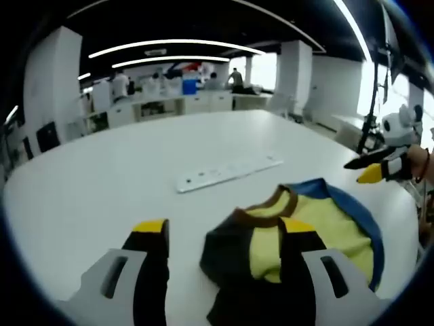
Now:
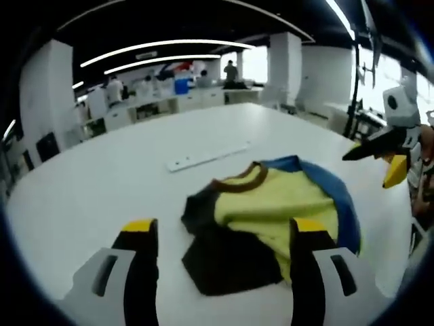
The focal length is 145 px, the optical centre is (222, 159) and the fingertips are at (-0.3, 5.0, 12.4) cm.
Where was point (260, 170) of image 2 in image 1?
[289, 198]
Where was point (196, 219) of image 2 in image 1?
[219, 265]
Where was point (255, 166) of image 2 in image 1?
[283, 191]
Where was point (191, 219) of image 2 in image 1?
[213, 264]
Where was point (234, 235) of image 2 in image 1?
[271, 286]
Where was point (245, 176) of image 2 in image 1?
[272, 205]
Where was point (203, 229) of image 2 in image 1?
[230, 281]
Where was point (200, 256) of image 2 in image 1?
[228, 312]
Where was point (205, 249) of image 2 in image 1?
[235, 304]
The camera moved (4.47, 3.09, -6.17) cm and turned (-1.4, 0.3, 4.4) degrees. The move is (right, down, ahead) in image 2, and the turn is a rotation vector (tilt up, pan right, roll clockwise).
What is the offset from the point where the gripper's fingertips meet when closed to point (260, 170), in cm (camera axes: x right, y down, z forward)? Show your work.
Same point in image 1: (289, 198)
Lens distortion: too large to triangulate
Depth ≈ 30.3 cm
Right of the camera ≈ 8.1 cm
Down from the camera ≈ 2.4 cm
From the fingertips = (right, down, depth) - fingertips = (8.1, 2.4, 30.3) - (-0.3, 5.0, 12.4) = (8.4, -2.6, 17.9) cm
Between the fingers? no
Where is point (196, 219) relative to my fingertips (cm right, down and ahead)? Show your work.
Same point in image 1: (219, 265)
Lens distortion: too large to triangulate
Depth ≈ 19.4 cm
Right of the camera ≈ -3.8 cm
Down from the camera ≈ 8.7 cm
From the fingertips = (right, down, depth) - fingertips = (-3.8, 8.7, 19.4) - (-0.3, 5.0, 12.4) = (-3.5, 3.7, 7.0) cm
Between the fingers? no
